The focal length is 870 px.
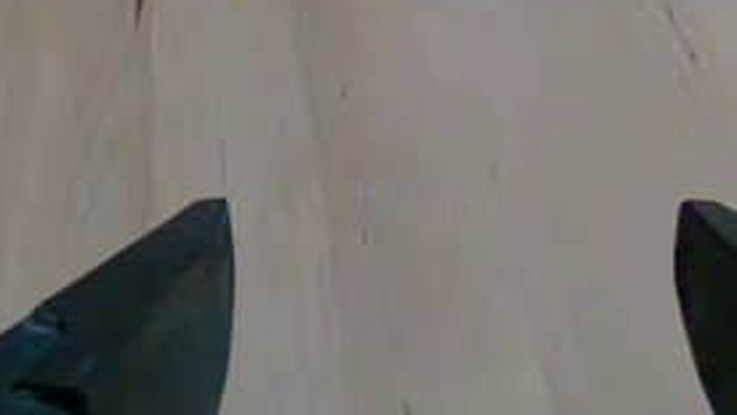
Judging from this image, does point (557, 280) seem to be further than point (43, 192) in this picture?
No

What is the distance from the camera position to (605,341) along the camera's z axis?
8.48 inches

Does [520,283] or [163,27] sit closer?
[520,283]

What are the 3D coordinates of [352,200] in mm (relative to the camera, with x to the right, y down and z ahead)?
(-4, -2, 240)

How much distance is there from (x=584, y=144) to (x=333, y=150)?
7.1 cm

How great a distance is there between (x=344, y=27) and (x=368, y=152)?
0.154ft

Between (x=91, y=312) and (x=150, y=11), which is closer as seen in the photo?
(x=91, y=312)

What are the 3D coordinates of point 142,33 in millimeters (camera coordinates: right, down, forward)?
(-73, -57, 276)

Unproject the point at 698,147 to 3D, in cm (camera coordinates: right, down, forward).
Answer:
(9.1, -1.7, 23.7)

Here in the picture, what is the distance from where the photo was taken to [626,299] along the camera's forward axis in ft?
0.721

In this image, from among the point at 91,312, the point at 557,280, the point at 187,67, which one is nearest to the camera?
the point at 91,312

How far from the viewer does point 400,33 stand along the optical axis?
266 mm

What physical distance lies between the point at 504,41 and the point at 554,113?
0.097 feet

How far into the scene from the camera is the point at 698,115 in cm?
24.2

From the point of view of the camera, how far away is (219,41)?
0.889 ft

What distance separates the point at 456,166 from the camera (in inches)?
9.52

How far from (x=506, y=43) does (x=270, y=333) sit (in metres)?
0.111

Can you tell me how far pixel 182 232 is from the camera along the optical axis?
0.095 metres

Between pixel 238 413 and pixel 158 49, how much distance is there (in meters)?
0.119

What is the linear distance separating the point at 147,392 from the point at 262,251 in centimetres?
16.0

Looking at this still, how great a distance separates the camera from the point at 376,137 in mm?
249

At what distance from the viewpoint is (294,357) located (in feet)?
0.727

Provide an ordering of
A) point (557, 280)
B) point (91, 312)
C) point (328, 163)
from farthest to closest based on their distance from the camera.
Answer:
1. point (328, 163)
2. point (557, 280)
3. point (91, 312)
